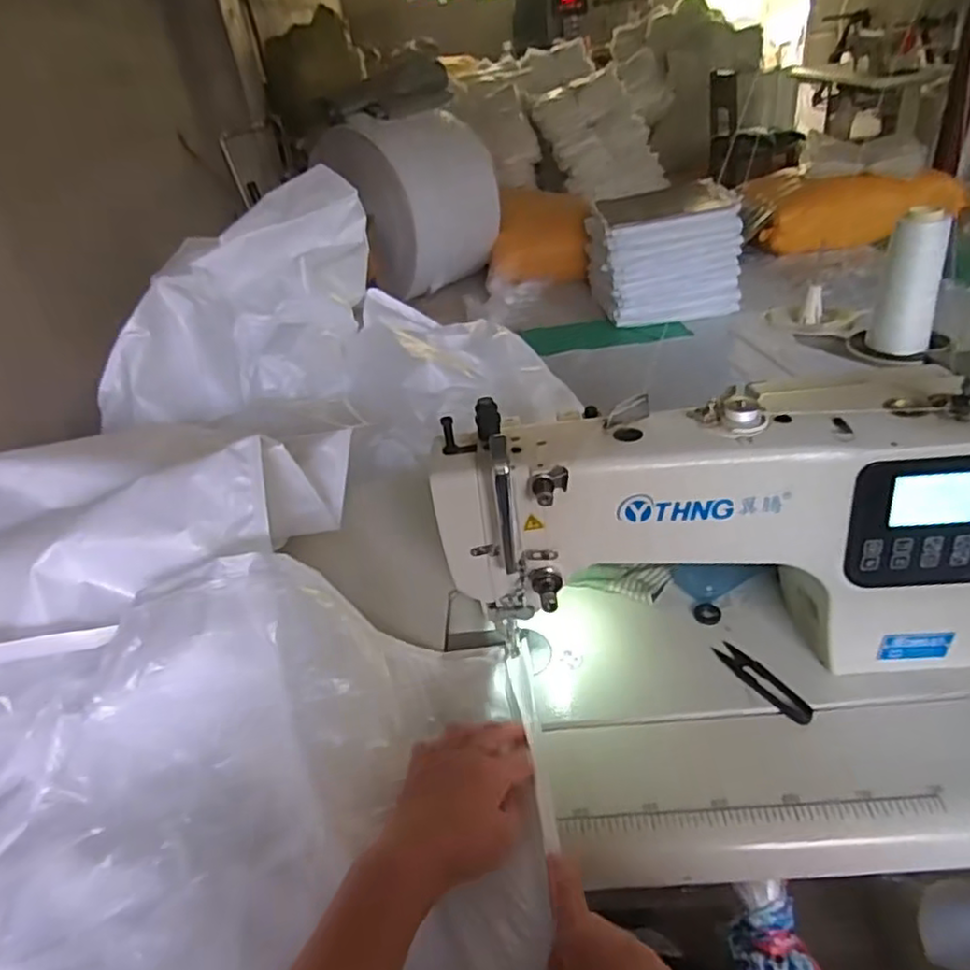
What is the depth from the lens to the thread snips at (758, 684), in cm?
57.9
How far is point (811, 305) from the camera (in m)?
0.94
